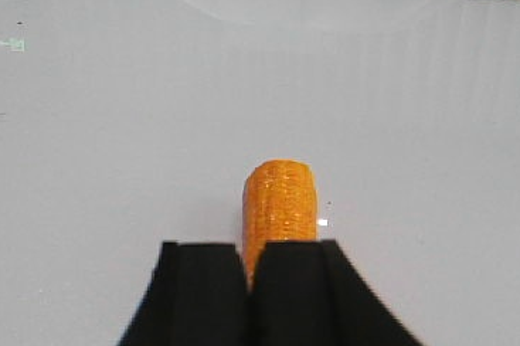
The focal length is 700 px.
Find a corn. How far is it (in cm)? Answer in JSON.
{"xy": [278, 202], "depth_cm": 37.7}
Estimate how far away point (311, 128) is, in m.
0.545
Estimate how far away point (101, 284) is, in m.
0.380
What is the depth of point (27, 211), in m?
0.440
